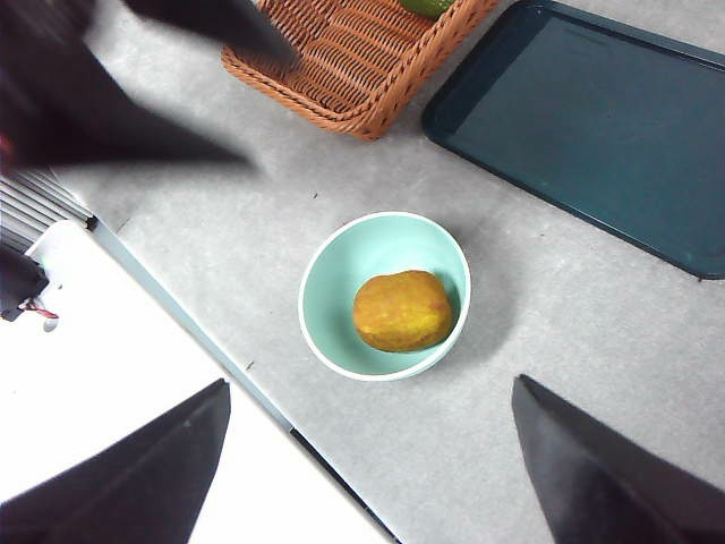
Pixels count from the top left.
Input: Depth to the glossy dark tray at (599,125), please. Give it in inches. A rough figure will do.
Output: Maybe 15in.
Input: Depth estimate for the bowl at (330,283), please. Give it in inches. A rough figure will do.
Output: Somewhere near 15in.
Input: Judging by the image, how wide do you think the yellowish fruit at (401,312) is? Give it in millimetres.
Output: Just about 67mm.
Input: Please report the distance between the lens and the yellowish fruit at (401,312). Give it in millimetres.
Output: 341mm.
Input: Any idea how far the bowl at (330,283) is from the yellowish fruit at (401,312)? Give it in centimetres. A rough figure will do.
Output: Roughly 6cm in a straight line.
